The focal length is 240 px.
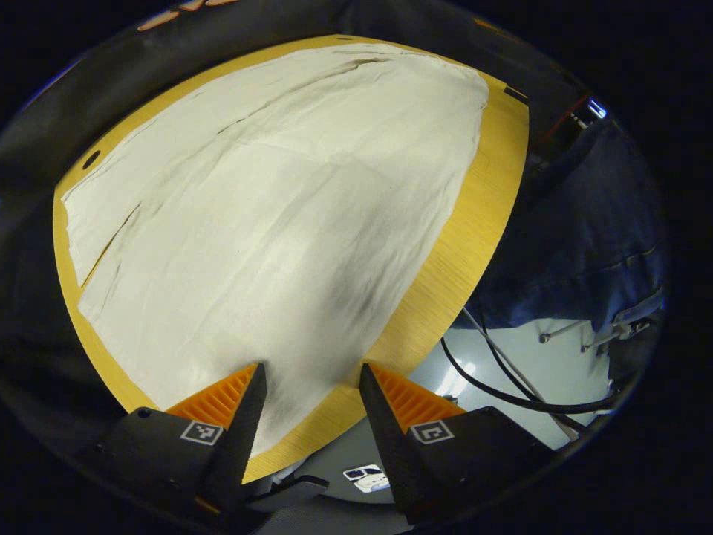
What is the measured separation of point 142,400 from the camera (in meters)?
0.12

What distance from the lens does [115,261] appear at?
14.1 centimetres

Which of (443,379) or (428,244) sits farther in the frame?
(443,379)

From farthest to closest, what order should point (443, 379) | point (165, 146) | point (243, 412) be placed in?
point (443, 379), point (165, 146), point (243, 412)

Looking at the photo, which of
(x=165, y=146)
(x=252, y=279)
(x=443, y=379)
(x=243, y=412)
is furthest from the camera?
(x=443, y=379)

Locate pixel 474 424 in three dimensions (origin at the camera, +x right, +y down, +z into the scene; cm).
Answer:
(4.8, 6.5, 6.2)

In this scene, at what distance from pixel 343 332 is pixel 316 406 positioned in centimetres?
6.5

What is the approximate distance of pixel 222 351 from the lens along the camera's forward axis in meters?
0.14

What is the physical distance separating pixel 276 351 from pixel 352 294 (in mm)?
67

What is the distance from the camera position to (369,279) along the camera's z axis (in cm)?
15.6

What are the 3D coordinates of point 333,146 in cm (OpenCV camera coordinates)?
(-1.5, -11.8, 18.0)

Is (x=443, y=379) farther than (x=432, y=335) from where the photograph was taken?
Yes

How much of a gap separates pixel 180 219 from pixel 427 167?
21.4 centimetres

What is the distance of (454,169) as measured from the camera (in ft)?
0.59

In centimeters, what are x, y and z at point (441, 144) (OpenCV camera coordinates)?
(8.6, -12.9, 18.6)

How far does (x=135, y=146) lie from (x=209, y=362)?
0.37 metres

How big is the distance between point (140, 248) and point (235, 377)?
16.0cm

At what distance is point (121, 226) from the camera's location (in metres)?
0.15

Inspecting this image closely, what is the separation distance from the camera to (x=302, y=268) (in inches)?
6.00

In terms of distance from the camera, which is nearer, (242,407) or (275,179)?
(242,407)

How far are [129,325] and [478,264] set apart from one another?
0.30 metres

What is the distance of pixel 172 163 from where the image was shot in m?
0.18

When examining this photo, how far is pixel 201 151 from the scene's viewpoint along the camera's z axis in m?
0.18
